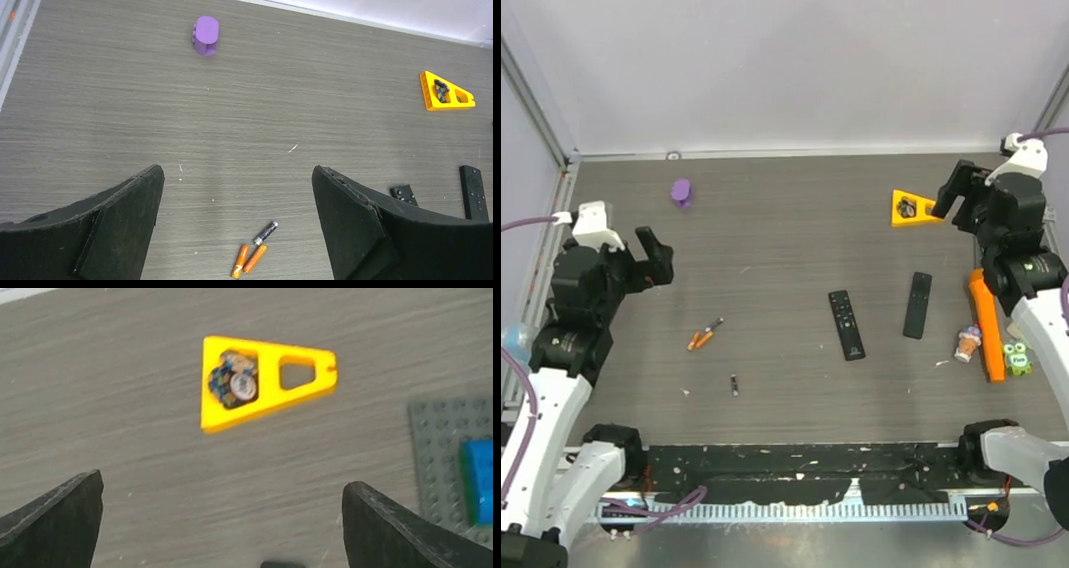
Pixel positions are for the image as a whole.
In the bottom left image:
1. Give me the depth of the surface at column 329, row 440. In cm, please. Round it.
Close to 44 cm.
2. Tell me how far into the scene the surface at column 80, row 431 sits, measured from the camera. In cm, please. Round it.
Depth: 49 cm.
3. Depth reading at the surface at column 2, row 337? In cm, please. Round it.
I'd say 55 cm.
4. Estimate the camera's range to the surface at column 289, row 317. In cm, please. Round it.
The depth is 49 cm.
